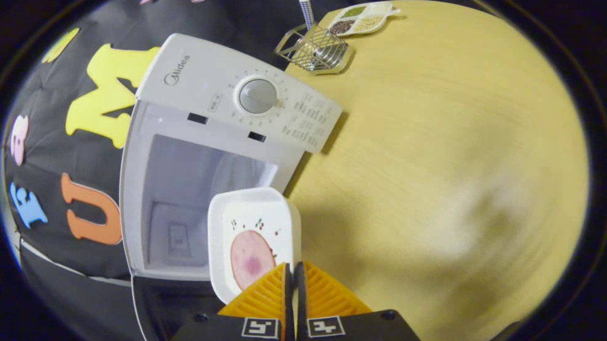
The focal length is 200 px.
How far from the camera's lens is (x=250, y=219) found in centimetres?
19.7

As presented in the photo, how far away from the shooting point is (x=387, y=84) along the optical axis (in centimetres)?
22.9

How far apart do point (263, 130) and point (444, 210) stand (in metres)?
0.205

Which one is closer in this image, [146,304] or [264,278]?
[264,278]

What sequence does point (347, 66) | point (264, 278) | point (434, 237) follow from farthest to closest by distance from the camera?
point (347, 66) → point (434, 237) → point (264, 278)

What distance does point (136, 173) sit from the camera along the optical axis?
0.186 metres

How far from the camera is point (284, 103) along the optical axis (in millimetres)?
207

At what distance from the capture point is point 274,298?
0.281 feet

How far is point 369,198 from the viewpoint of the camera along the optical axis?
8.49 inches

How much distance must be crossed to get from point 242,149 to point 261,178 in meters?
0.087

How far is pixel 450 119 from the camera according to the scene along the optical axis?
15.7cm

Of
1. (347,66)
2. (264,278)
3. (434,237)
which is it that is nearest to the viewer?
(264,278)

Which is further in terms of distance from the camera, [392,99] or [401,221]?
[392,99]

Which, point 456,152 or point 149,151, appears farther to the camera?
point 149,151

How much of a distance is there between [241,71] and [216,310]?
1.445 feet

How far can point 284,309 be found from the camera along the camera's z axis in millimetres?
75

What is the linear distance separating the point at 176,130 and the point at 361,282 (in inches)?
11.36

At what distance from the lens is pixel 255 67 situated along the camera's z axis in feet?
0.563

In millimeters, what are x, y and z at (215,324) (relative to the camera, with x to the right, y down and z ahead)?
(-33, 68, 49)

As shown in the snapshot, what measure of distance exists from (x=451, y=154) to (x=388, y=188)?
0.268 feet

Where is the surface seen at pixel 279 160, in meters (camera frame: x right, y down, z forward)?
(-0.034, -0.016, 0.277)

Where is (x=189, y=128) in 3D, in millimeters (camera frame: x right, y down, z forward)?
(-127, -57, 194)

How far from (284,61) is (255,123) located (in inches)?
19.24
